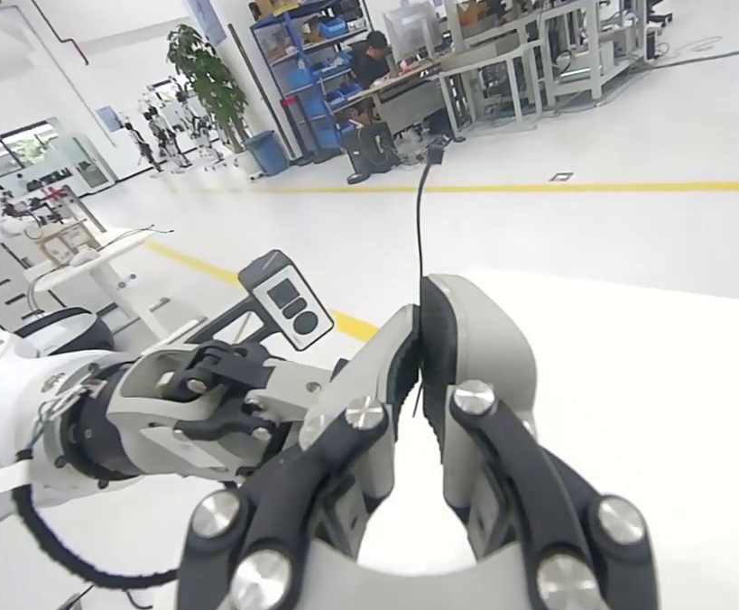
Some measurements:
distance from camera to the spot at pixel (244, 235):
398 cm
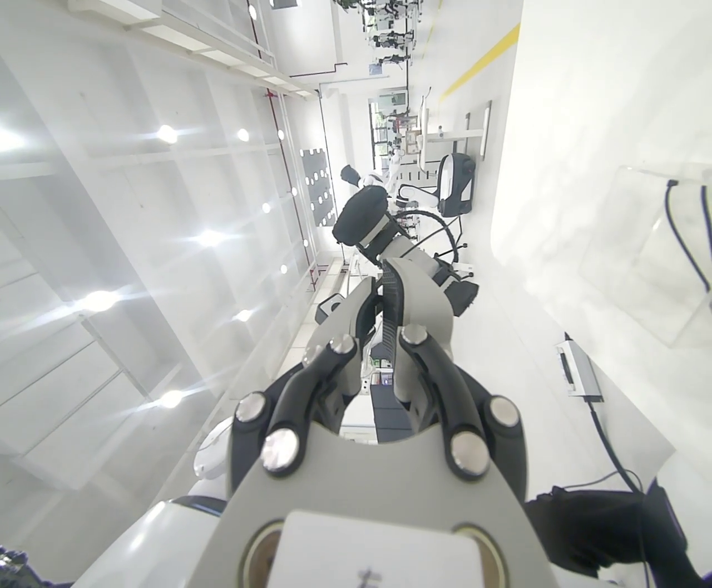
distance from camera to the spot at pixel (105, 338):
328 cm
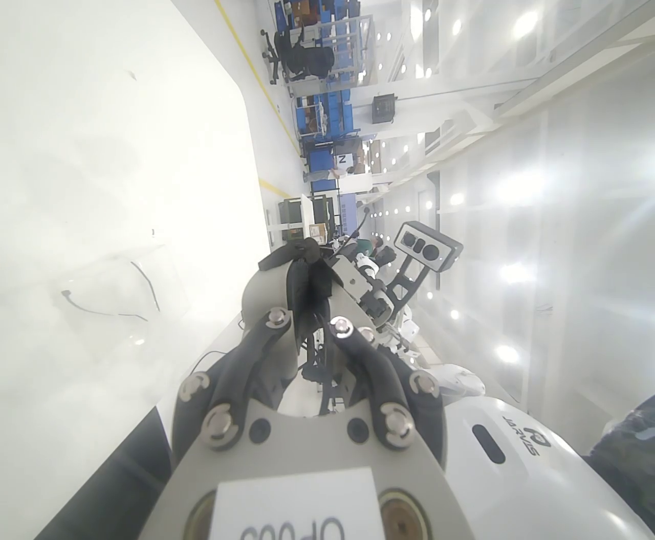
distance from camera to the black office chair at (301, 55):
354 cm
